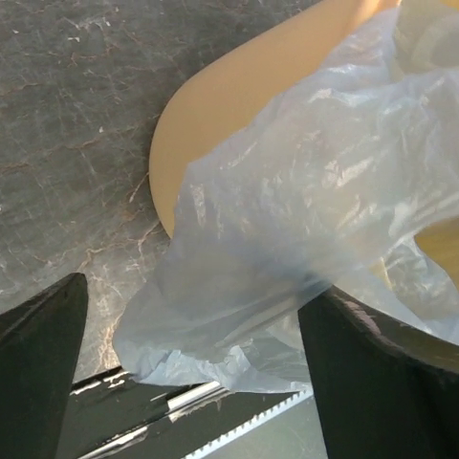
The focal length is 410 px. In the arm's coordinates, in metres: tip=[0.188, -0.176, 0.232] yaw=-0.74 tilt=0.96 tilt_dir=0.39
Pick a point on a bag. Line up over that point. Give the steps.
Bag: pixel (390, 148)
Where the gripper would land: (190, 282)
Offset right in the image ≈ 0.042 m
Offset up in the image ≈ 0.045 m
Image right, in the arm's axes = (cos(yaw), sin(yaw)) = (cos(-0.74), sin(-0.74)) = (0.738, -0.674)
Image up, in the arm's axes = (-sin(yaw), cos(yaw)) = (0.674, 0.738)
Move = offset right × image right + offset up × image up = 0.042 × (0.738, -0.674) + 0.045 × (0.674, 0.738) = (0.061, 0.005) m
Target = tip + move = (0.188, -0.176) + (0.061, 0.005) = (0.249, -0.171) m
Distance to move = √(0.061² + 0.005²) = 0.061 m
Already lined up (within 0.02 m)? 0.061 ≥ 0.02, so no
